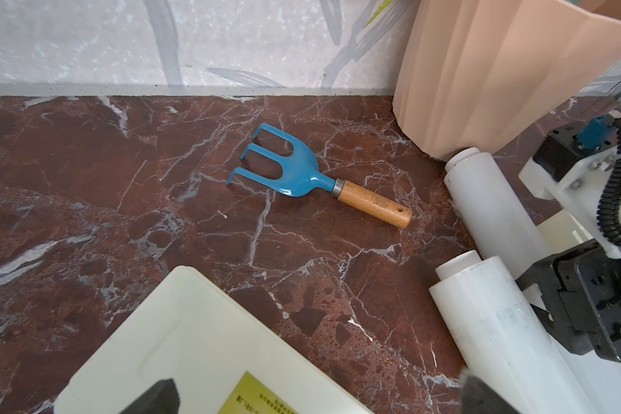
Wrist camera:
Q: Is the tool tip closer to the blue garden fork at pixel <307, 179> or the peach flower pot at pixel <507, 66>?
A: The blue garden fork
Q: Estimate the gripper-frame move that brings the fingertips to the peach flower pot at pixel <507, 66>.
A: 0.165 m to the right, 0.096 m up, 0.218 m forward
